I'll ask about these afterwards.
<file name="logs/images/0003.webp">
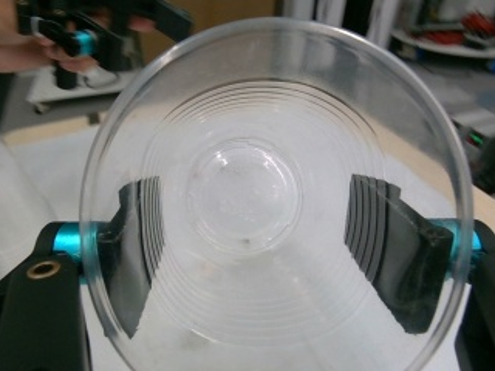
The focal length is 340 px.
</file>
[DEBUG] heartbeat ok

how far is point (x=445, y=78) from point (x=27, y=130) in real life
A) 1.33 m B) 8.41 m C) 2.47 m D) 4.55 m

C)

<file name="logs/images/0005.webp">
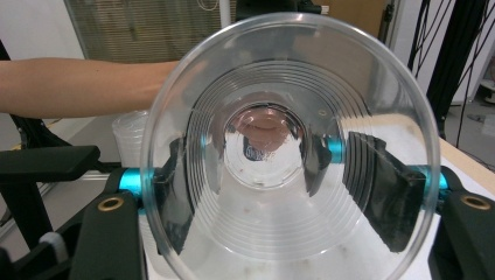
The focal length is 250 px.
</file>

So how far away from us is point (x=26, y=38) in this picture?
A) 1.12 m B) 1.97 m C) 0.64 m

B)

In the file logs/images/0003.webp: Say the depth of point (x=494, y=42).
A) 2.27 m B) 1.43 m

A)

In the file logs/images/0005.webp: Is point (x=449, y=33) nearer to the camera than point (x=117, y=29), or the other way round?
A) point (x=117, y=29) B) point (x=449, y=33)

B)

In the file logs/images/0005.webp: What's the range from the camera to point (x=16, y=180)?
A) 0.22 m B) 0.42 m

B)

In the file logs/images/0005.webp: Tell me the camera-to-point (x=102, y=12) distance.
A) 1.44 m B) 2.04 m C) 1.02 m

B)

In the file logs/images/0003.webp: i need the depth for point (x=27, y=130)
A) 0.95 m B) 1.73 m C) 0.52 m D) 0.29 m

C)

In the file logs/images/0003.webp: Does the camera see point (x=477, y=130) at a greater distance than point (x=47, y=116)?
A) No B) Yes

A)

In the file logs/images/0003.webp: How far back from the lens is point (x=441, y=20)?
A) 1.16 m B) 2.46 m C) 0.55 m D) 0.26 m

B)

